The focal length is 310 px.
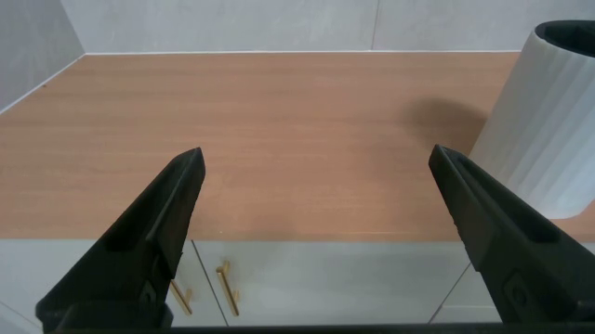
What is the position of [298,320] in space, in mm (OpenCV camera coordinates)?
(1, 293, 588)

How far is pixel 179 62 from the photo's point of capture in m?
0.754

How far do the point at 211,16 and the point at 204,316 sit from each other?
27.23 inches

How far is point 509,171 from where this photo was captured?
0.380 m

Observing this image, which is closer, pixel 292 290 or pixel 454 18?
pixel 292 290

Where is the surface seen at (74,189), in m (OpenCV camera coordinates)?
(-0.312, 0.026, 0.415)

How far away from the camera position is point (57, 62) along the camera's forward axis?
70.7cm

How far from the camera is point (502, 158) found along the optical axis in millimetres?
383

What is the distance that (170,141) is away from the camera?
0.501 metres

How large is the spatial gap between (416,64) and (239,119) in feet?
1.586

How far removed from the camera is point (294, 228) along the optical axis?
1.234 ft

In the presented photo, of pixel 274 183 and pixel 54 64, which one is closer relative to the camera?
pixel 274 183

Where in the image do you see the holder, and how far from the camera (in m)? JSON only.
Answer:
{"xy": [548, 121], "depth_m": 0.327}

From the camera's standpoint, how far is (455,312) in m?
0.568

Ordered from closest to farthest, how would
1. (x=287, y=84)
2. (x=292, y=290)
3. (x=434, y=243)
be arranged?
(x=434, y=243), (x=292, y=290), (x=287, y=84)

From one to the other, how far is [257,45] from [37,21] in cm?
48.6

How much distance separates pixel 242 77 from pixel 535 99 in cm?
54.9

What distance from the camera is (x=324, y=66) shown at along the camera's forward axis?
73.8 cm
